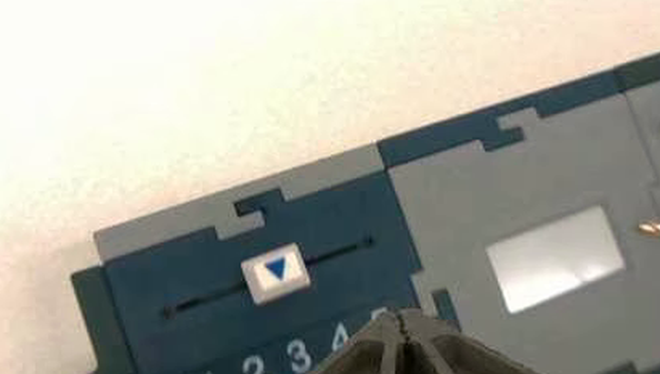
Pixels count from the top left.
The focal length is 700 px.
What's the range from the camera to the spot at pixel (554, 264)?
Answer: 245 mm
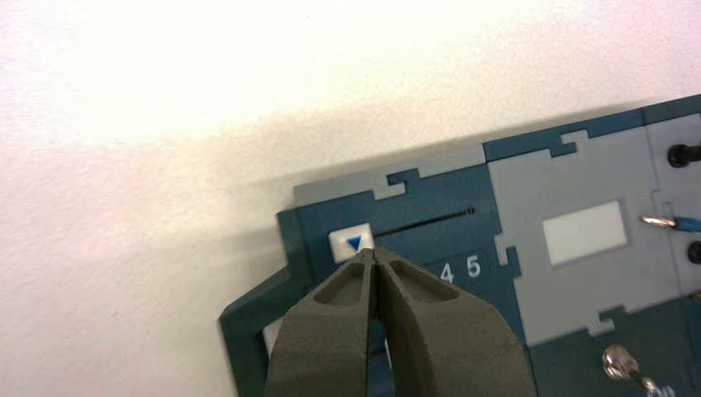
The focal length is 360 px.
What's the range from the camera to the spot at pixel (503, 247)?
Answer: 185 mm
